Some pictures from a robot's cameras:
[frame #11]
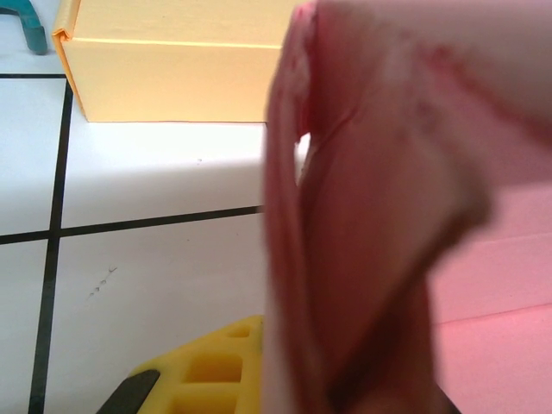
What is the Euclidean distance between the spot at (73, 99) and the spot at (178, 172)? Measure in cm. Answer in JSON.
{"result_cm": 7.1}
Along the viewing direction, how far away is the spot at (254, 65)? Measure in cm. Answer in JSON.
{"result_cm": 15.8}
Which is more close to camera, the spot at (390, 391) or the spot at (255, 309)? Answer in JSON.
{"result": "spot at (390, 391)"}
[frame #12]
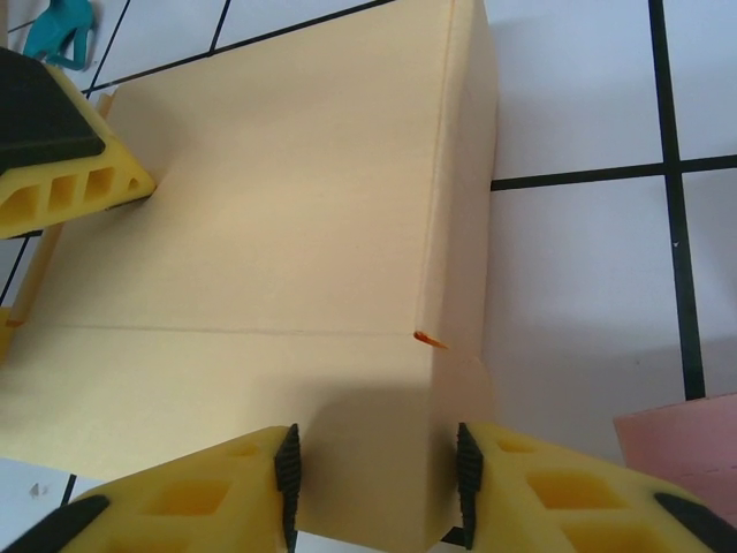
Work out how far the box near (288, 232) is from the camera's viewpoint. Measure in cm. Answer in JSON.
{"result_cm": 11.6}
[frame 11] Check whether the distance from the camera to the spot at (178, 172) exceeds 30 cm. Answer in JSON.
{"result": false}
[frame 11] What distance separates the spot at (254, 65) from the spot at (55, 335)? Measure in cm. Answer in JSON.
{"result_cm": 13.3}
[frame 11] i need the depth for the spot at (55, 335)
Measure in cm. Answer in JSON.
{"result_cm": 10.8}
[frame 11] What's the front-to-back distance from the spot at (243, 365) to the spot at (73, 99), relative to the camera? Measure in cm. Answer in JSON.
{"result_cm": 10.3}
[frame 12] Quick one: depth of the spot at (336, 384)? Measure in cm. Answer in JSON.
{"result_cm": 9.5}
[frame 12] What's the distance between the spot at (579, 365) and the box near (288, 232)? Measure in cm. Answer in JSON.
{"result_cm": 8.1}
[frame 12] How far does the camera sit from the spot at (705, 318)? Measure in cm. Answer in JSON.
{"result_cm": 10.7}
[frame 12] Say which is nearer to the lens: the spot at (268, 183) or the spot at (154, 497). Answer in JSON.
{"result": "spot at (154, 497)"}
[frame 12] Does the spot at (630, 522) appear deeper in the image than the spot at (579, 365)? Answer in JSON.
{"result": false}
